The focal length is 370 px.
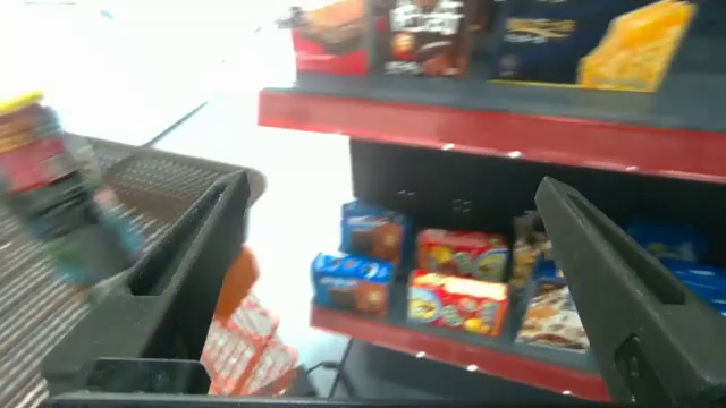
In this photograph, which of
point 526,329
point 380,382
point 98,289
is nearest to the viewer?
point 98,289

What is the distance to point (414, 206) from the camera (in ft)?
2.433

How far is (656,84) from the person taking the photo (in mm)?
359

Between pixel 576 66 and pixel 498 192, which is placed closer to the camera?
pixel 576 66

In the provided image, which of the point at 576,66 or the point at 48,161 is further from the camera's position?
the point at 576,66

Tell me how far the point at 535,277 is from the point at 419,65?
34.0cm

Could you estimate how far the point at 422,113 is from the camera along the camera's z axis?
0.367 m

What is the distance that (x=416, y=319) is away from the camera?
2.070 ft

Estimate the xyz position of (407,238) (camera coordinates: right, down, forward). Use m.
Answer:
(0.087, 0.056, 0.716)

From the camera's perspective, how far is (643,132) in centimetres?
32.4

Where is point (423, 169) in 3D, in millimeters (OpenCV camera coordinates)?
(113, -75, 692)

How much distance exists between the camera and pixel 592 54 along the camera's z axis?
357 mm

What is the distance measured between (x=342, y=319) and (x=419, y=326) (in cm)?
13.9

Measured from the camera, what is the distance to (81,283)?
31.5 cm

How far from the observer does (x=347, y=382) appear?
94.4cm

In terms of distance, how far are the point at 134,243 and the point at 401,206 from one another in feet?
1.652

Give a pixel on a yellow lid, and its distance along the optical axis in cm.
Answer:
[19, 102], 23.2 cm

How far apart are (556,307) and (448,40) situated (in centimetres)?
40.2
